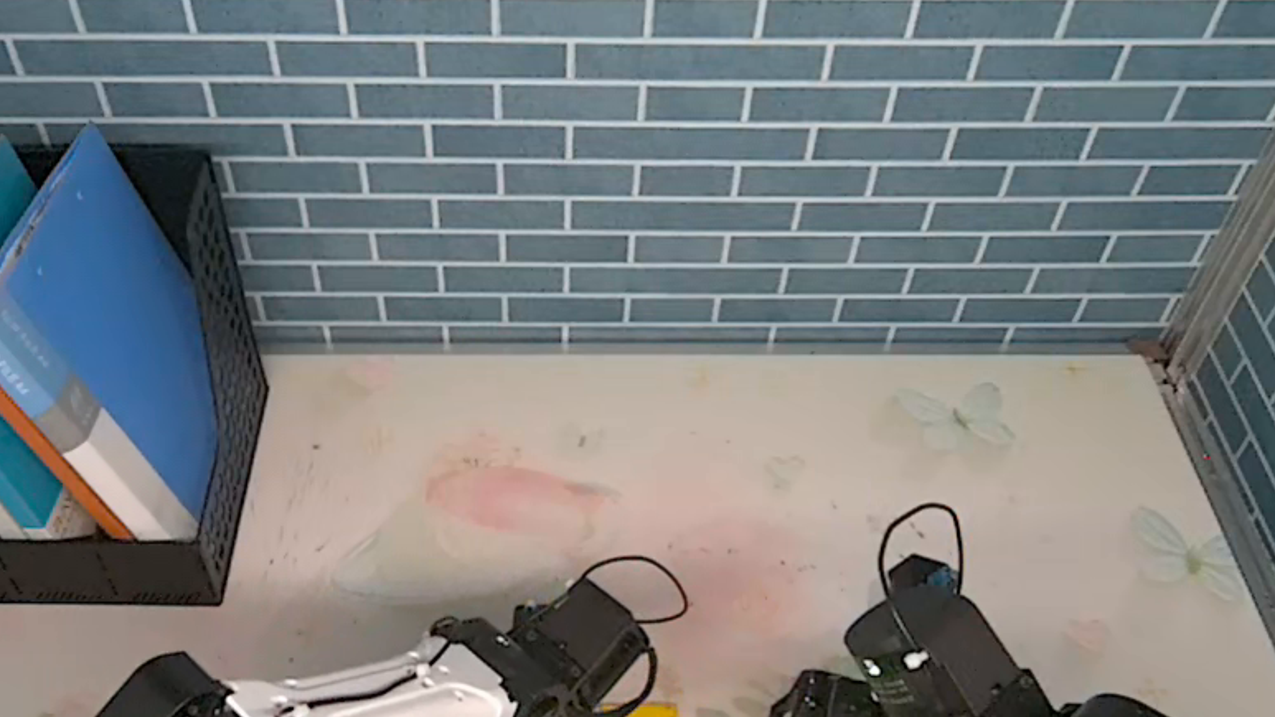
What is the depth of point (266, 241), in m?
1.171
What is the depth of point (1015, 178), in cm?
111.4
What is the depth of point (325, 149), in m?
1.090
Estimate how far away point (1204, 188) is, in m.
1.130
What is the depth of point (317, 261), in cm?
119.0
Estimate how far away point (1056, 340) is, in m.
1.282
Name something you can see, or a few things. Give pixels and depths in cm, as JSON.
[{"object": "blue book", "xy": [98, 317], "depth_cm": 102.3}]
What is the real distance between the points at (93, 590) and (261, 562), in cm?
14.1
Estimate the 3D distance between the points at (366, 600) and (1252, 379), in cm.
87.0
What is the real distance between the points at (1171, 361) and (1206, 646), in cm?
36.7
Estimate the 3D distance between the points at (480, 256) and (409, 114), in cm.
17.2
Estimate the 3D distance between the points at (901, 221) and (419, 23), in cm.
48.3
